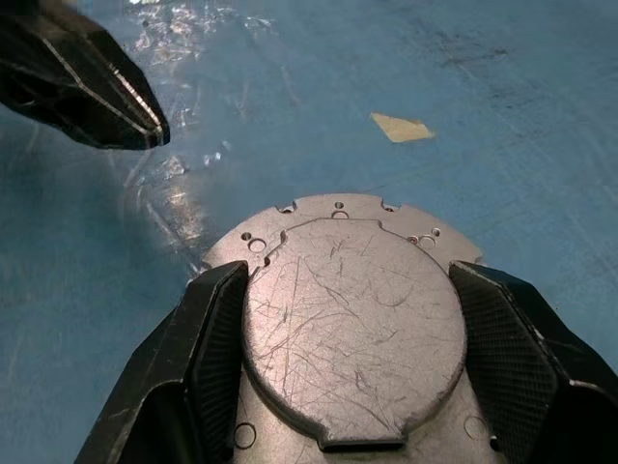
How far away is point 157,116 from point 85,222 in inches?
3.83

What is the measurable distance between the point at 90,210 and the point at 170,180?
3.8 cm

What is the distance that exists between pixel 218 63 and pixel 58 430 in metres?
0.217

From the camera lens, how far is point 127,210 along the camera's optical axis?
0.170 m

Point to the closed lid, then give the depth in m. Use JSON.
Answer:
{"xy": [352, 324], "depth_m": 0.085}

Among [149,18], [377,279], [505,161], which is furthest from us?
[149,18]

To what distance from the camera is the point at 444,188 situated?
0.181m

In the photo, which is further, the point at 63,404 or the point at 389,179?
the point at 389,179

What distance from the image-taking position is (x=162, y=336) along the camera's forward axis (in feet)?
0.227

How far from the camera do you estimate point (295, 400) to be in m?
0.074

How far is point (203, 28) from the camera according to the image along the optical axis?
0.277m

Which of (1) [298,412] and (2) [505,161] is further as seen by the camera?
(2) [505,161]

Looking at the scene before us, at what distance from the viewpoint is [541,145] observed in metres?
0.201

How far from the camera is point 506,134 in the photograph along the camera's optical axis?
0.206 metres

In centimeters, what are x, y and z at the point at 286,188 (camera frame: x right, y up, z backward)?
(-0.9, 2.2, -18.0)

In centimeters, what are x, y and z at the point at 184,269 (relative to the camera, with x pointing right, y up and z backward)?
(-4.9, -1.4, -15.4)

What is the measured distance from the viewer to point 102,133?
9.5 centimetres

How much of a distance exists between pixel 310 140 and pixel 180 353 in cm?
15.5
